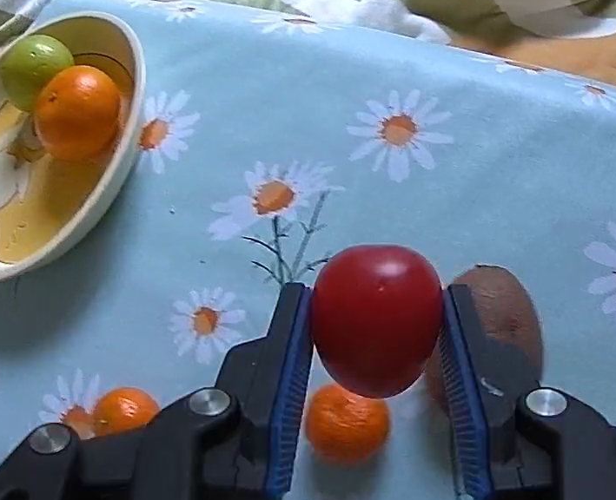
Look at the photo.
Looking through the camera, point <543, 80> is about 10.4 inches away.
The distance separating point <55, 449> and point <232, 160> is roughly 9.4 inches.
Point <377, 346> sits 4.4 inches from the camera.
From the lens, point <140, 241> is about 11.7 inches away.
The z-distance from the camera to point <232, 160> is 11.7 inches.
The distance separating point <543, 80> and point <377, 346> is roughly 8.7 inches.
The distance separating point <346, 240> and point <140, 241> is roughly 4.7 inches.
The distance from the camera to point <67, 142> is 11.4 inches.
